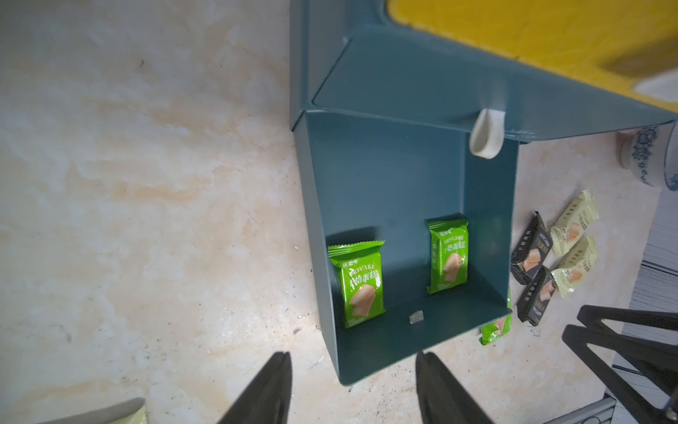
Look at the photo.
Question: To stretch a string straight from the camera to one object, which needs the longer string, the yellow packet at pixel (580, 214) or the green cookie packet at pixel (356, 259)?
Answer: The yellow packet

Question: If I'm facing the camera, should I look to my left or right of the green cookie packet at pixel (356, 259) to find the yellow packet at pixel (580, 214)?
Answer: Left

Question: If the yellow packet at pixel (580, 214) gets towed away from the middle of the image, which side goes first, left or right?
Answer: Right

